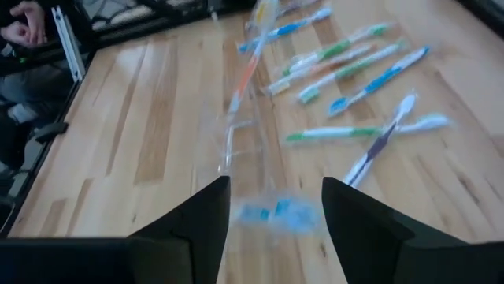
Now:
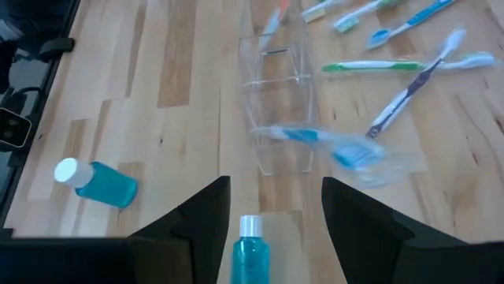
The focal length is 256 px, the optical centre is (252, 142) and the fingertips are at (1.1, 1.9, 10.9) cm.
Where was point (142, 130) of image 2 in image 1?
[117, 208]
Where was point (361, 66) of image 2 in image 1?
[323, 134]
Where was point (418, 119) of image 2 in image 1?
[383, 182]
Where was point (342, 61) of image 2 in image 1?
[306, 129]
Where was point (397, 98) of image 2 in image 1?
[358, 162]
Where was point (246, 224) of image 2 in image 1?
out of view
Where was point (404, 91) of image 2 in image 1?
[364, 156]
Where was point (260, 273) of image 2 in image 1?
out of view
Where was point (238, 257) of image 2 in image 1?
out of view
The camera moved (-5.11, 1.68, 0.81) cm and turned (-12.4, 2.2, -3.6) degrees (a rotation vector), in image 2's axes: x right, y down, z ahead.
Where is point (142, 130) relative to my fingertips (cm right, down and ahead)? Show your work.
In image 1: (117, 208)
Lens distortion: small
With the camera's turn undone = (117, 208) rotated by (12.4, -2.2, 3.6) degrees = (106, 143)
Parallax in x = 106 - 142 = -36 px
Pixels from centre = 106 - 252 = -146 px
Depth = (focal length * move right - pixels from centre * move ahead) / parallax = (256 * (-5.11) - (-146) * 0.81) / (-36) = (-1308.16 - (-118.26)) / (-36) = -1189.9 / (-36) = 33.1 cm
Right of the camera = (x - centre x) * depth / focal length = (142 - 252) * 33.1 / 256 = -14.2 cm
Down from the camera = (y - centre y) * depth / focal length = (130 - 142) * 33.1 / 256 = -1.6 cm
Offset = (right, down, depth) - fingertips = (-14.2, -1.6, 33.1) - (1.1, 1.9, 10.9) = (-15.3, -3.5, 22.2) cm
Between the fingers? no
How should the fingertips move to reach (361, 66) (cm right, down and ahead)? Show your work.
In image 1: (323, 134)
Lens distortion: small
With the camera's turn undone = (323, 134) rotated by (12.4, -2.2, 3.6) degrees = (317, 82)
Parallax in x = 317 - 361 = -44 px
Pixels from centre = 317 - 252 = 65 px
Depth = (focal length * move right - pixels from centre * move ahead) / parallax = (256 * (-5.11) - 65 * 0.81) / (-44) = (-1308.16 - 52.65) / (-44) = -1360.81 / (-44) = 30.9 cm
Right of the camera = (x - centre x) * depth / focal length = (361 - 252) * 30.9 / 256 = 13.2 cm
Down from the camera = (y - centre y) * depth / focal length = (66 - 142) * 30.9 / 256 = -9.2 cm
Offset = (right, down, depth) - fingertips = (13.2, -9.2, 30.9) - (1.1, 1.9, 10.9) = (12.1, -11.1, 20.0) cm
Between the fingers? no
